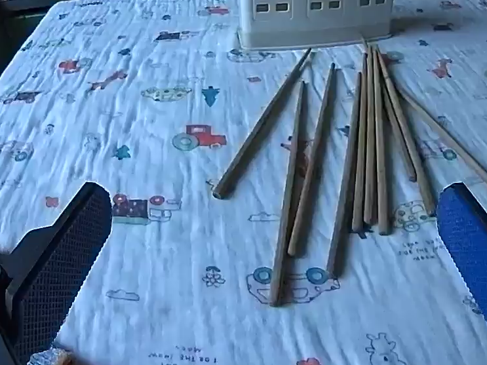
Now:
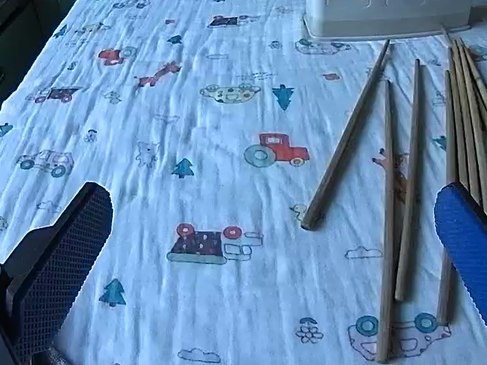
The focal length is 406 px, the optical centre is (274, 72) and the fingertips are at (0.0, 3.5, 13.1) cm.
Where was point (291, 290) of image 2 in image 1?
[201, 245]
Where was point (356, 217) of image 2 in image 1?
[261, 189]
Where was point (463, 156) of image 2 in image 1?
[362, 142]
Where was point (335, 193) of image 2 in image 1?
[245, 170]
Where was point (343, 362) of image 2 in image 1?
[241, 304]
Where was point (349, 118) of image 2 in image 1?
[263, 112]
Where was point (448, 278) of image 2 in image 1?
[338, 240]
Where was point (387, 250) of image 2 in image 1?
[284, 215]
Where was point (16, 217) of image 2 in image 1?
out of view
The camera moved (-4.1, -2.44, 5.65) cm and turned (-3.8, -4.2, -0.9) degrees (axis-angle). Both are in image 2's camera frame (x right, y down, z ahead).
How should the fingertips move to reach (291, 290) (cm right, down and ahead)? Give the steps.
In image 1: (201, 245)
Lens distortion: too large to triangulate
Depth ~ 20.3 cm
Right of the camera ~ 0.9 cm
Down from the camera ~ 12.2 cm
From the fingertips = (right, down, depth) - fingertips = (0.9, 12.2, 20.3) - (0.0, 3.5, 13.1) = (0.9, 8.7, 7.2) cm
Between the fingers? no
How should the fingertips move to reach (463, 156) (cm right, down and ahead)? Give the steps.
In image 1: (362, 142)
Lens distortion: too large to triangulate
Depth ~ 26.9 cm
Right of the camera ~ 13.8 cm
Down from the camera ~ 6.1 cm
From the fingertips = (right, down, depth) - fingertips = (13.8, 6.1, 26.9) - (0.0, 3.5, 13.1) = (13.8, 2.6, 13.8) cm
Between the fingers? no
